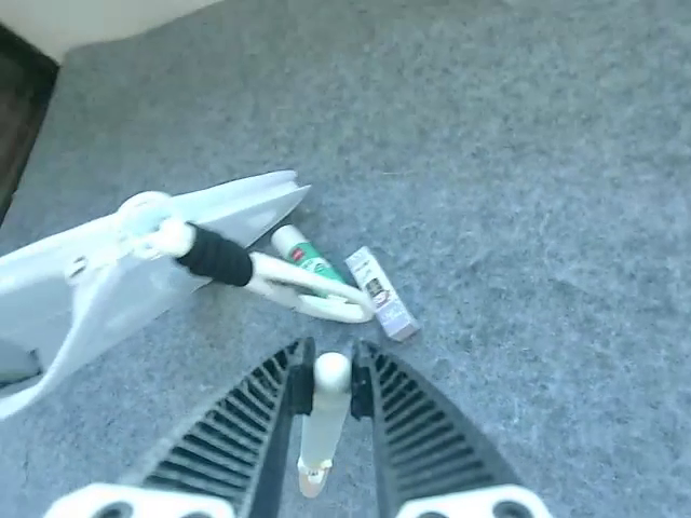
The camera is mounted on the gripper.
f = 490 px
Estimate the camera's range to point (216, 495). In cm, please. Number only.

7.8

which one is more distant point (137, 482) or point (662, 98)

point (662, 98)

Which of these two is further from the camera: point (400, 447), point (594, 334)?

point (594, 334)

What depth would a depth sensor at the camera report for point (192, 467) in cm? Number only.

8.2

camera to point (198, 183) distance pls
In cm, please. Number only.

42.4

I want to know how far point (400, 447) is from point (192, 467). In cm, please. Number only.

3.7

